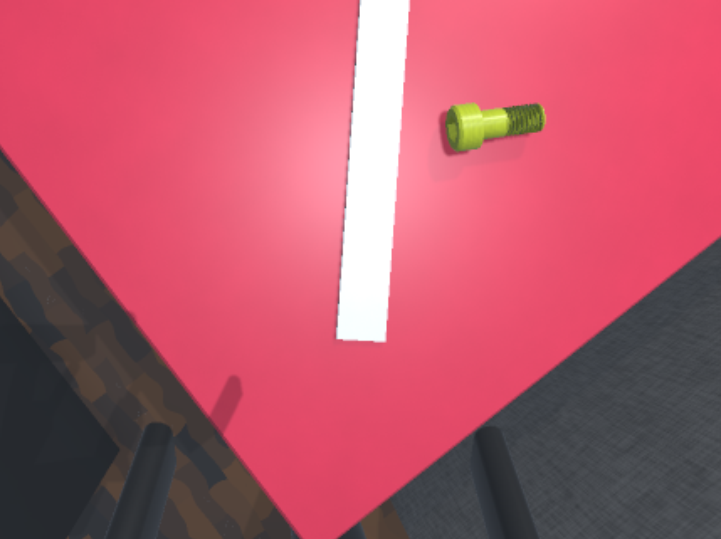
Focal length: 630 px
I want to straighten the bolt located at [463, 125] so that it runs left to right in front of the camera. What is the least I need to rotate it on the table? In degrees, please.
8
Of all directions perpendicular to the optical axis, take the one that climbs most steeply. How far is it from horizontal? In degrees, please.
10
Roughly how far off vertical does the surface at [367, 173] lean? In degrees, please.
90
